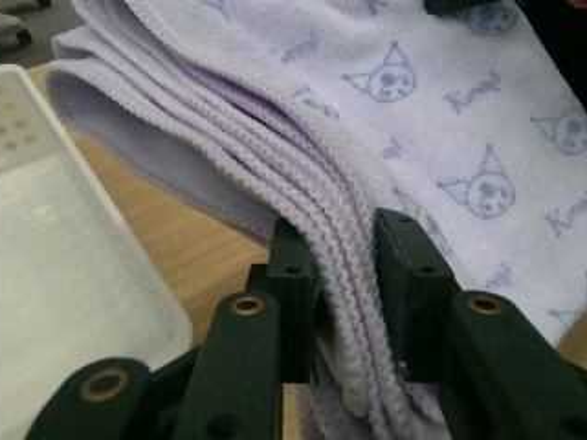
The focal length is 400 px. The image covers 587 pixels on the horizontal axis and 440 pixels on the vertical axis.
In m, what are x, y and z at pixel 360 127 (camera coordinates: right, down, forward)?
(0.027, -0.037, 0.159)

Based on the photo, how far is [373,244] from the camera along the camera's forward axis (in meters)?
0.10

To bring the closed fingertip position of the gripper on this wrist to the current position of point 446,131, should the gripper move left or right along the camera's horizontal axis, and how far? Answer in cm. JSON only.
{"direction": "right", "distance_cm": 5.1}

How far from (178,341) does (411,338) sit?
0.407 ft

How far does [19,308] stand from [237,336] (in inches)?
10.90

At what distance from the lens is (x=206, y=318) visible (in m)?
0.27

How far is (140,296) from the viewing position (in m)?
0.28

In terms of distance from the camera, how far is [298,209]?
9.1 cm

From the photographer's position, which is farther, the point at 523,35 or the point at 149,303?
the point at 149,303

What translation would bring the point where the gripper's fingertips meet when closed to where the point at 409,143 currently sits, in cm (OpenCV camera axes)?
(3.5, -3.9, 4.8)

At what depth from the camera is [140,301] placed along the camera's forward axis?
0.909 feet

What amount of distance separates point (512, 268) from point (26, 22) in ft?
7.08

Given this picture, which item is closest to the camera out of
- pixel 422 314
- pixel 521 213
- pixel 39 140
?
pixel 422 314

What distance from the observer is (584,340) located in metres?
0.26

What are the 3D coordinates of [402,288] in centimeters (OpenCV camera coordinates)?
(2.2, 1.4, 7.9)

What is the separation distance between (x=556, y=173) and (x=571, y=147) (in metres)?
0.01

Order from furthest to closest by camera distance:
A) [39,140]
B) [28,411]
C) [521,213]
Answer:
[39,140] → [28,411] → [521,213]

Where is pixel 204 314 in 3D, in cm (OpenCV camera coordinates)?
(-6.0, 6.4, 27.0)

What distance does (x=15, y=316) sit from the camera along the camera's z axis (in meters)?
0.27

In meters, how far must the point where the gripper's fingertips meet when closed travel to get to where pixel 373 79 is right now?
0.09

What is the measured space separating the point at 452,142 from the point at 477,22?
50mm

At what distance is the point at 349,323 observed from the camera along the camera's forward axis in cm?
8.6

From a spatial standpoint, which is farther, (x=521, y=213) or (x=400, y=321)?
(x=521, y=213)

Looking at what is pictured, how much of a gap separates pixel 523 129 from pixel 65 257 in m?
0.31

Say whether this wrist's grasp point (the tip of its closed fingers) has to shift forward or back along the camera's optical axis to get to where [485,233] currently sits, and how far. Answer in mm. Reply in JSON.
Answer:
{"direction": "forward", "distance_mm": 43}

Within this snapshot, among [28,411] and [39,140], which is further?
[39,140]

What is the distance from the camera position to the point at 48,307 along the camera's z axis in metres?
0.28
